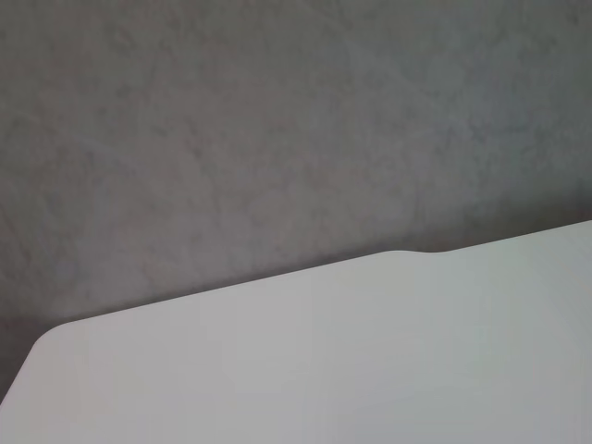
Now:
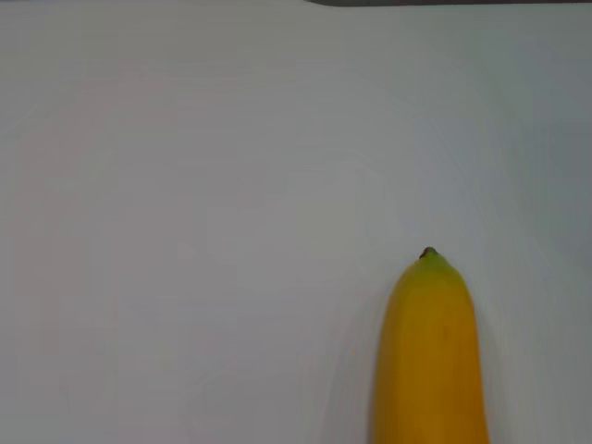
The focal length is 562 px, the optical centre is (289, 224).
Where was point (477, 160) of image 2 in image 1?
out of view
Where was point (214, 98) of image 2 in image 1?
[355, 358]
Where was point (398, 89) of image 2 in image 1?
[509, 323]
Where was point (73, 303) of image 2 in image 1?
out of view
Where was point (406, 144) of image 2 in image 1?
[531, 378]
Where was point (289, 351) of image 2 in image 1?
out of view
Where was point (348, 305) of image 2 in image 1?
out of view
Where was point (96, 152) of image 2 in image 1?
[273, 425]
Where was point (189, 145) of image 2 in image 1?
[345, 407]
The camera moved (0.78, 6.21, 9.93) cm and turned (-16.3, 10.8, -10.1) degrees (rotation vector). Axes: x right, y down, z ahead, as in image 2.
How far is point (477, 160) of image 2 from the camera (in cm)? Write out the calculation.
In image 1: out of view, so can't triangulate
Depth ≈ 36.6 cm
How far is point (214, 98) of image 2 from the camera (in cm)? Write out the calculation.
In image 1: (355, 358)
Lens distortion: small
With the camera's turn undone = (355, 358) rotated by (16.3, -10.8, 10.1) degrees = (238, 196)
Shift in y = 196 - 98 = 98 px
Pixels from centre = 196 - 224 = -28 px
Depth = (focal length * move down - pixels from centre * move ahead) / shift = (562 * 6.21 - (-28) * 9.93) / 98 = (3490.02 - (-278.04)) / 98 = 3768.06 / 98 = 38.4 cm
